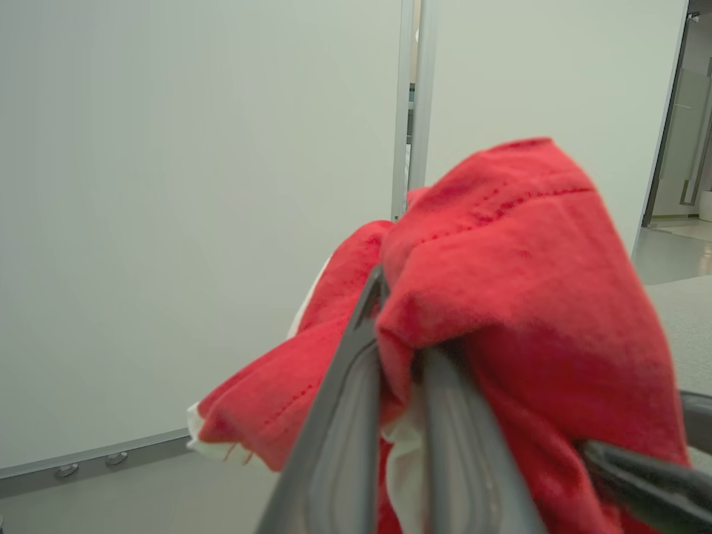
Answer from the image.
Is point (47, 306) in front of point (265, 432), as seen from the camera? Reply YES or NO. NO
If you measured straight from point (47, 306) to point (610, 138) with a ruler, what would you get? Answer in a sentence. They're about 1441 millimetres apart.
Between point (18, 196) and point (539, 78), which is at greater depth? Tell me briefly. Point (539, 78), I'd say.
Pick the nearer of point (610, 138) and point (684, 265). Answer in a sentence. Point (610, 138) is nearer.
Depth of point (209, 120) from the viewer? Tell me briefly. Roughly 628 millimetres.
